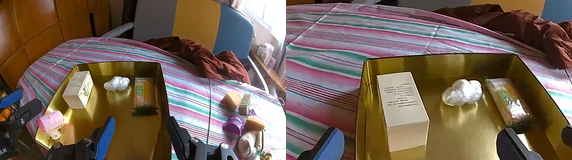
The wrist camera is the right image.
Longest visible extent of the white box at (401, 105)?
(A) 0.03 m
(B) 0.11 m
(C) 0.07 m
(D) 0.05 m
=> B
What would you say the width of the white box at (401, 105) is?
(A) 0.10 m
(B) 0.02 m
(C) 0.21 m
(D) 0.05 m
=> D
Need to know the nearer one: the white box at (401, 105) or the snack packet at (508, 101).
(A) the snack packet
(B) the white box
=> B
